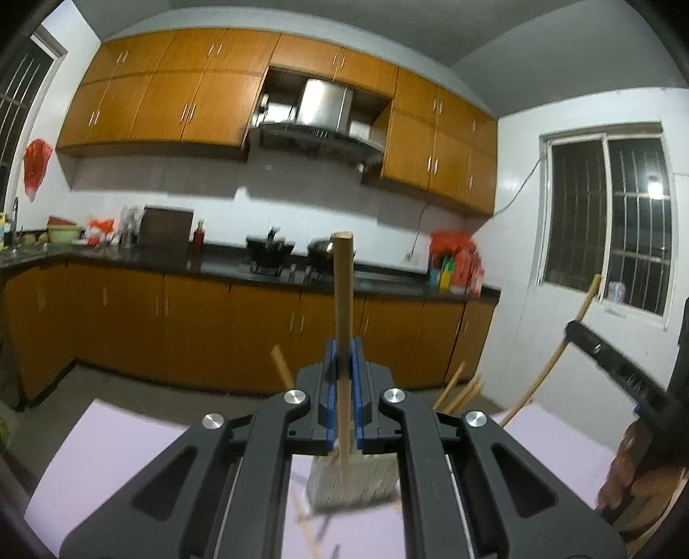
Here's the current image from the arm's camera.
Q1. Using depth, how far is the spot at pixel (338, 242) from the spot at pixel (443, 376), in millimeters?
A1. About 2101 mm, straight-line.

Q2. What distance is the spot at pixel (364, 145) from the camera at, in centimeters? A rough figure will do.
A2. Looks like 150 cm.

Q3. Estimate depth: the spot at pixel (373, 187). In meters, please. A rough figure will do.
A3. I'd estimate 2.00 m.

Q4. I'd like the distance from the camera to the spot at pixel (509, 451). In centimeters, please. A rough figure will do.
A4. Estimated at 5 cm.

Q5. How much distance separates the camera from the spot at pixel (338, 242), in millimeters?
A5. About 89 mm from the camera.

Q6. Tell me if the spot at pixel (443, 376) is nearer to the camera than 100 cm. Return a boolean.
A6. False

